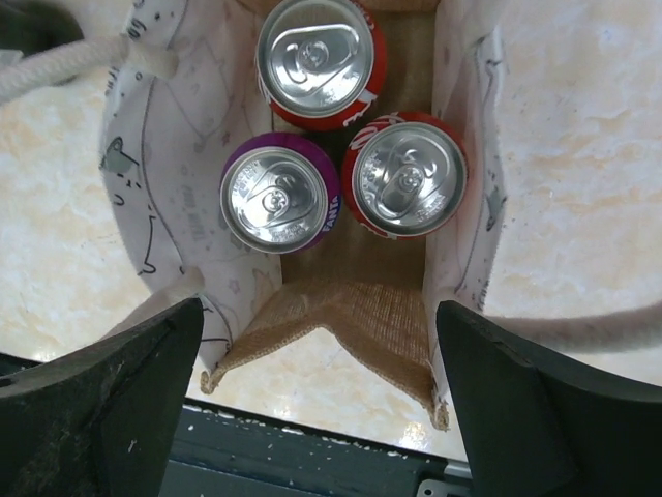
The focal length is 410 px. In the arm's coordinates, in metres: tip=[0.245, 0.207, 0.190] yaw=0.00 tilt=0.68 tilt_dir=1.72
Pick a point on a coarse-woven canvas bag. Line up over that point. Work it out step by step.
Coarse-woven canvas bag: at (176, 123)
Spot straight below the gripper: (350, 232)
Gap right in the picture ≈ -0.089 m
Gap up in the picture ≈ 0.073 m
Picture right, in the arm's axes = (cos(yaw), sin(yaw)) = (cos(0.00), sin(0.00)) = (1.000, 0.000)
Picture up, in the arm's axes = (-sin(yaw), cos(yaw)) = (0.000, 1.000)
Move = gap right * picture right + gap up * picture up = -0.089 * (1.000, 0.000) + 0.073 * (0.000, 1.000) = (-0.089, 0.073) m
Goal = tip + move = (0.245, 0.207) + (-0.089, 0.073) = (0.156, 0.280) m
Length of the move = sqrt((-0.089)^2 + 0.073^2) = 0.115 m
Lined up before the move (within 0.02 m)? 0.115 >= 0.02, so no
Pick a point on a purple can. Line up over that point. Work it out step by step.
Purple can: at (281, 181)
Spot straight below the gripper: (350, 232)
Gap right in the picture ≈ -0.028 m
Gap up in the picture ≈ 0.043 m
Picture right, in the arm's axes = (cos(yaw), sin(yaw)) = (cos(0.00), sin(0.00)) = (1.000, 0.000)
Picture up, in the arm's axes = (-sin(yaw), cos(yaw)) = (0.000, 1.000)
Move = gap right * picture right + gap up * picture up = -0.028 * (1.000, 0.000) + 0.043 * (0.000, 1.000) = (-0.028, 0.043) m
Goal = tip + move = (0.245, 0.207) + (-0.028, 0.043) = (0.217, 0.250) m
Length of the move = sqrt((-0.028)^2 + 0.043^2) = 0.051 m
Lined up before the move (within 0.02 m)? 0.051 >= 0.02, so no
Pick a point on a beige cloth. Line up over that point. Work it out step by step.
Beige cloth: at (362, 299)
Spot straight below the gripper: (350, 232)
Gap right in the picture ≈ 0.012 m
Gap up in the picture ≈ -0.031 m
Picture right, in the arm's axes = (cos(yaw), sin(yaw)) = (cos(0.00), sin(0.00)) = (1.000, 0.000)
Picture up, in the arm's axes = (-sin(yaw), cos(yaw)) = (0.000, 1.000)
Move = gap right * picture right + gap up * picture up = 0.012 * (1.000, 0.000) + (-0.031) * (0.000, 1.000) = (0.012, -0.031) m
Goal = tip + move = (0.245, 0.207) + (0.012, -0.031) = (0.257, 0.176) m
Length of the move = sqrt(0.012^2 + (-0.031)^2) = 0.033 m
Lined up before the move (within 0.02 m)? 0.033 >= 0.02, so no
